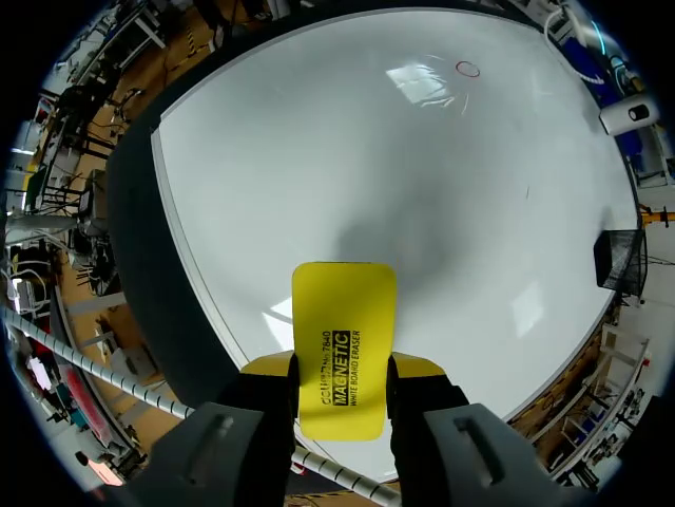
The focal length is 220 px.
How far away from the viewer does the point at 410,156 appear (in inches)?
6.68

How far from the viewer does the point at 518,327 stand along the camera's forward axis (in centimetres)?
17.3

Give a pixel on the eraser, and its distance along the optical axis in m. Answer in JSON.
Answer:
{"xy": [343, 329], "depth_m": 0.092}

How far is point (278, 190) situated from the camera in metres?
0.175

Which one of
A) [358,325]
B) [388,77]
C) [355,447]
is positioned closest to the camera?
[358,325]

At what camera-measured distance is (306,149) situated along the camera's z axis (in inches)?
6.80

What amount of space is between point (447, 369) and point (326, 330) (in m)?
0.158

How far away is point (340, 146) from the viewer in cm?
17.2

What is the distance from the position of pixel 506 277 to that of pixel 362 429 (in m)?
0.183

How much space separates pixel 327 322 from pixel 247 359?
14.4cm

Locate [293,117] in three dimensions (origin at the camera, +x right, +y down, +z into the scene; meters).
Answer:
(-0.045, -0.129, 0.171)

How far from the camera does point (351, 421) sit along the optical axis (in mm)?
91

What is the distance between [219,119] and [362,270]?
0.220 metres

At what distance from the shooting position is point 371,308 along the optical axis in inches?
3.64

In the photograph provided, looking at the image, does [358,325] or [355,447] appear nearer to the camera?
[358,325]

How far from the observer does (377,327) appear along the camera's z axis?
0.303ft

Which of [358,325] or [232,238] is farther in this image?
[232,238]

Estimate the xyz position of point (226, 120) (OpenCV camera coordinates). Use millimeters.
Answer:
(-120, -142, 174)
